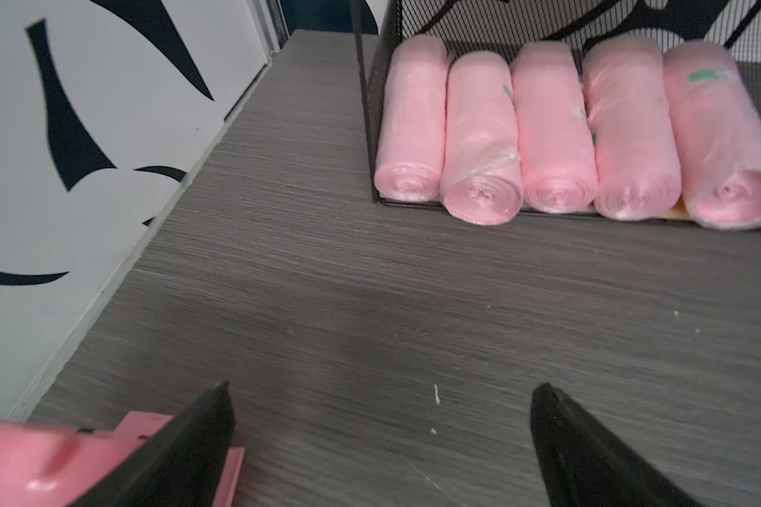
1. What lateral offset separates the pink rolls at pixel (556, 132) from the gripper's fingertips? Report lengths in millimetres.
Right: 125 millimetres
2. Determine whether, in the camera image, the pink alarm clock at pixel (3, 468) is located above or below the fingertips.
Below
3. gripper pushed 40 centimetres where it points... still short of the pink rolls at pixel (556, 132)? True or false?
False
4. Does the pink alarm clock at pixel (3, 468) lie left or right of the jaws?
Left
